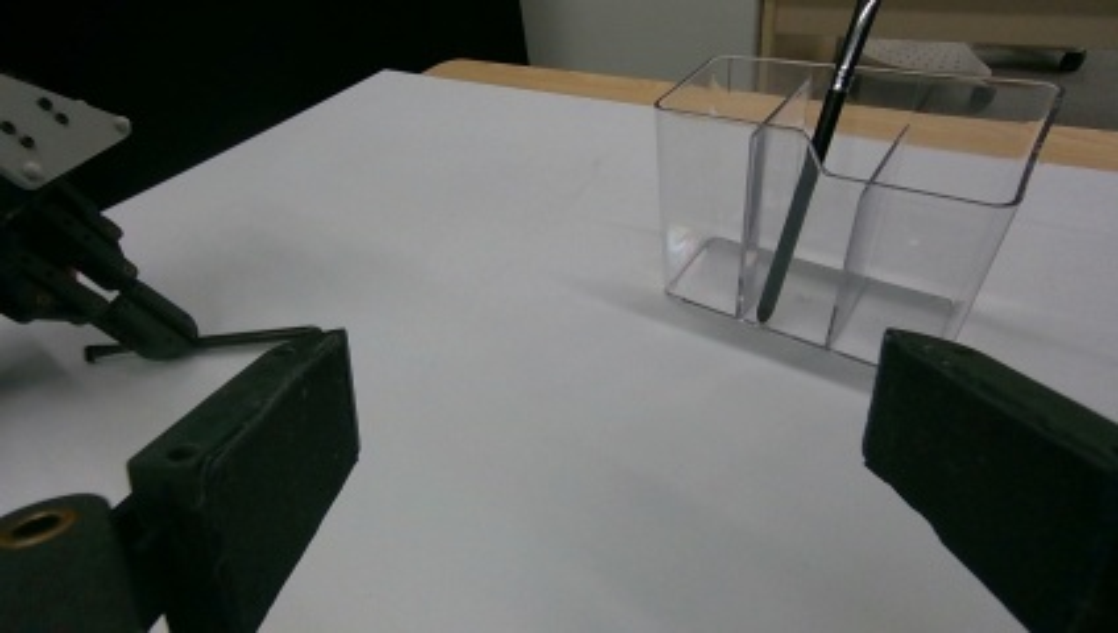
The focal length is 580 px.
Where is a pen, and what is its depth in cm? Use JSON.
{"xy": [839, 85], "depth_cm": 22.6}
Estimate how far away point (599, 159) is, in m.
0.415
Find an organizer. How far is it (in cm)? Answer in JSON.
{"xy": [926, 170], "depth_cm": 23.4}
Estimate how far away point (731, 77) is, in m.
0.258
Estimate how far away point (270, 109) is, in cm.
127.6
